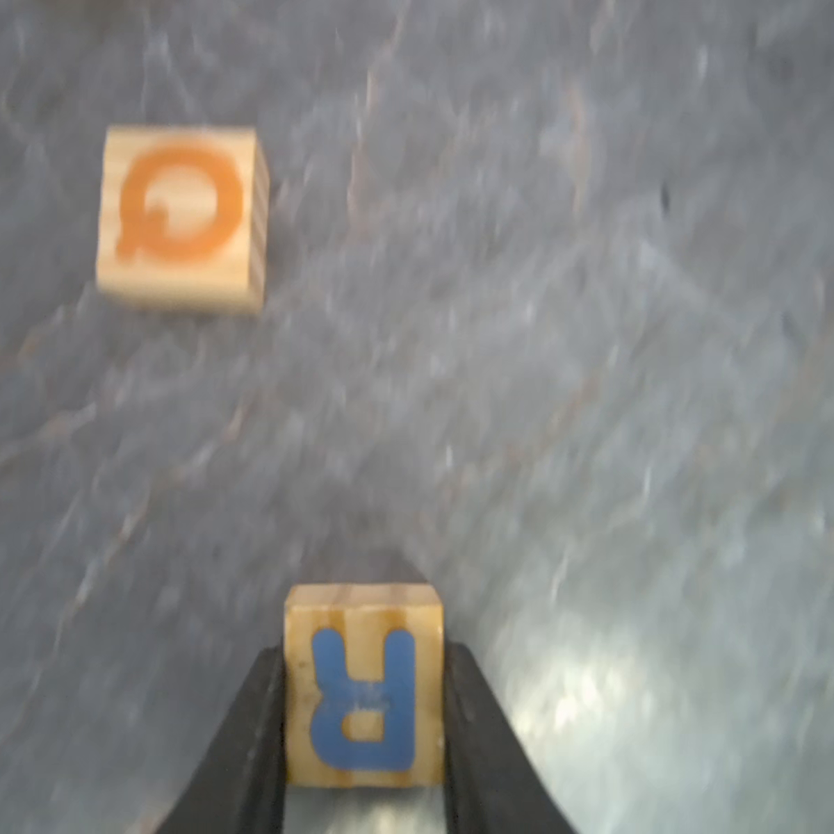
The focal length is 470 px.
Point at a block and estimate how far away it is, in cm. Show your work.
Pixel: (362, 644)
Edges: (288, 686), (441, 686)
Size in the image = 441 - 288 = 153 px
Real size ≈ 2.8 cm
Depth = focal length · real size / size in the image = 470 · 2.8 / 153 = 8.6 cm
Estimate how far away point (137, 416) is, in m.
0.104
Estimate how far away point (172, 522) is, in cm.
10.2
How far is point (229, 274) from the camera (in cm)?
9.0
